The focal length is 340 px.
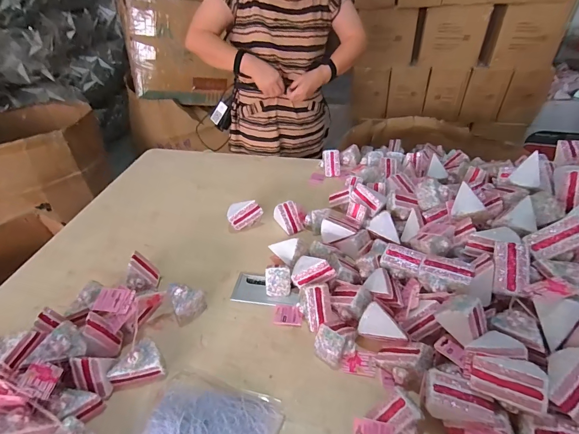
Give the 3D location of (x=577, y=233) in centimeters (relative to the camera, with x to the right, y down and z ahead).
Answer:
(50.3, 2.8, 58.7)

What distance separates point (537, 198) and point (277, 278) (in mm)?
596

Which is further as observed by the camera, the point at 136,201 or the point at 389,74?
the point at 389,74

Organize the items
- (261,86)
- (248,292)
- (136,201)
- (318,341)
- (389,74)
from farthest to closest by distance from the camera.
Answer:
(389,74) > (261,86) > (136,201) > (248,292) > (318,341)

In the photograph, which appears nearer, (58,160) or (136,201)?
(136,201)

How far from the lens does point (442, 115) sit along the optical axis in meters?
2.59

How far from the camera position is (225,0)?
1152mm

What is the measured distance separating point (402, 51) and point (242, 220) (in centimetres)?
215.9

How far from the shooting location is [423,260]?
2.173ft

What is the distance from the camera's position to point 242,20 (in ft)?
3.88

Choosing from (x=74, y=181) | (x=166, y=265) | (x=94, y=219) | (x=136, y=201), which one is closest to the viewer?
(x=166, y=265)

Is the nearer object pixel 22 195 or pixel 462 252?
pixel 462 252

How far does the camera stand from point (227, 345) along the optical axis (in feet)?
2.22

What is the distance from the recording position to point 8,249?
145.2cm

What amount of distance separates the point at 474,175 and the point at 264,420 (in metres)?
0.91

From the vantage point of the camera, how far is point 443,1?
227.3cm

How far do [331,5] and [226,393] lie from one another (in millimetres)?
1250

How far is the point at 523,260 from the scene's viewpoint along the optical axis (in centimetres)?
59.4

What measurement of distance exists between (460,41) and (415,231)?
2.21 metres

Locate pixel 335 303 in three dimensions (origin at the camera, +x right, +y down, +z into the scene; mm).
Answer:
(97, 181, 706)

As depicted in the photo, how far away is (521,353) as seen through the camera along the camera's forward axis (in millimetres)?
525

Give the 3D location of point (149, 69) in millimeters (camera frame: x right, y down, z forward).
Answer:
(-971, -1018, 2330)

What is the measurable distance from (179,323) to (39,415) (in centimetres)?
25.8
